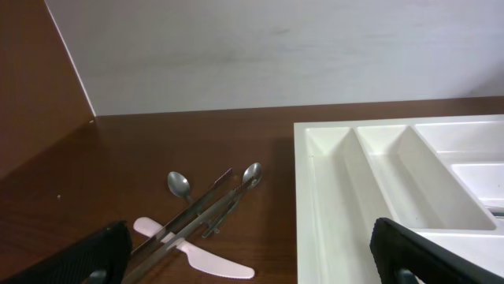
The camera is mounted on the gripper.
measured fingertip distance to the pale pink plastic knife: 21cm.
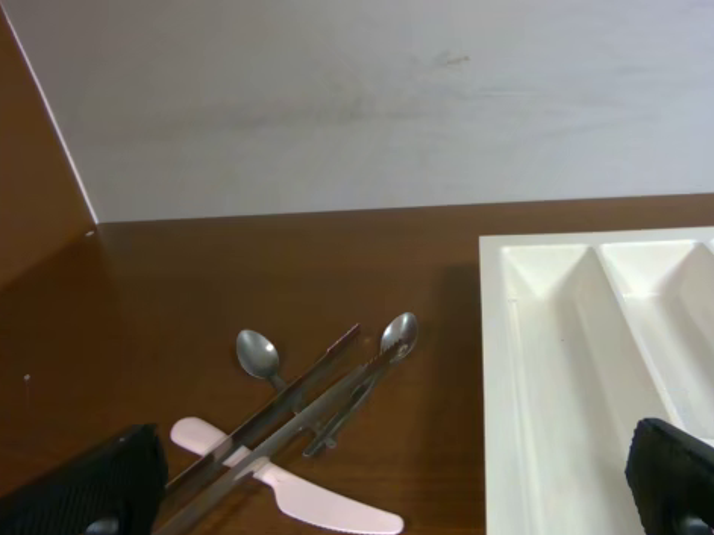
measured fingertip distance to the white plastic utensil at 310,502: 21cm.
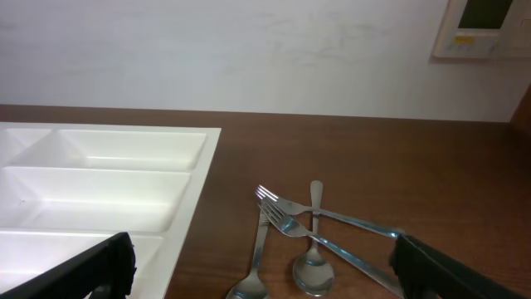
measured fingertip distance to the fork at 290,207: 26cm.
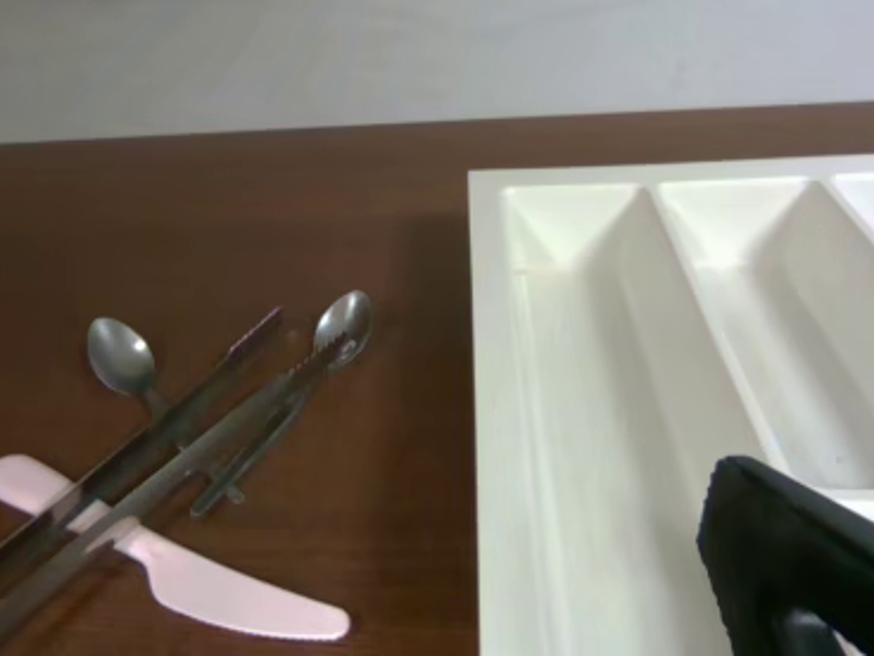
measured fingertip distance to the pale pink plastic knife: 21cm.
